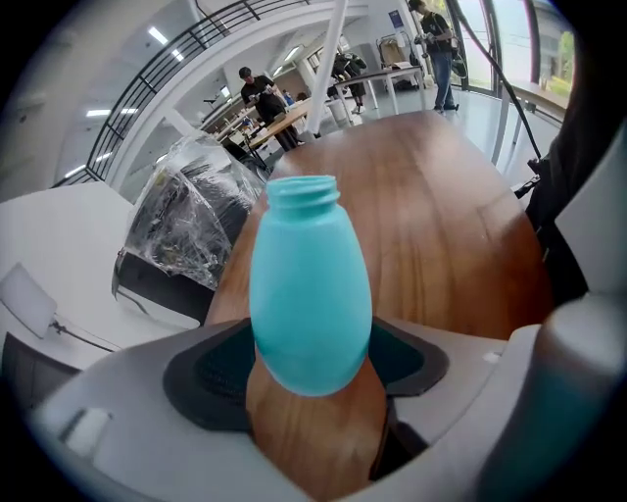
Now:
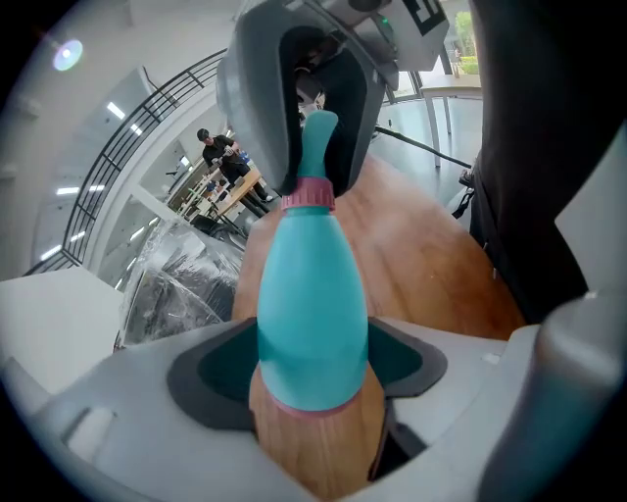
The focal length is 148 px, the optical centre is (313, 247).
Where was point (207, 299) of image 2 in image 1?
[219, 215]
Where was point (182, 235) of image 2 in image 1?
[209, 147]
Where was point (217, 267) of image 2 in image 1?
[238, 186]
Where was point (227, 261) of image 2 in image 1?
[250, 185]
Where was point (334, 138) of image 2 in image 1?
moved
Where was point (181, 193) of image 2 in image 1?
[216, 123]
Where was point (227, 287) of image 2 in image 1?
[242, 209]
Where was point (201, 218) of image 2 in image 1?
[232, 145]
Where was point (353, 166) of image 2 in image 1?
moved
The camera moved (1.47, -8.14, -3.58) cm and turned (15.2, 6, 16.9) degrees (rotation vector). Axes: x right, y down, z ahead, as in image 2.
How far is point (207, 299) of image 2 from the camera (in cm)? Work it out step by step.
Same point in image 1: (219, 215)
Lens distortion: too large to triangulate
Depth by eye ≈ 48.0 cm
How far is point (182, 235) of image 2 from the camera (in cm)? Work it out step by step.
Same point in image 1: (209, 147)
Lens distortion: too large to triangulate
Depth by eye ≈ 49.1 cm
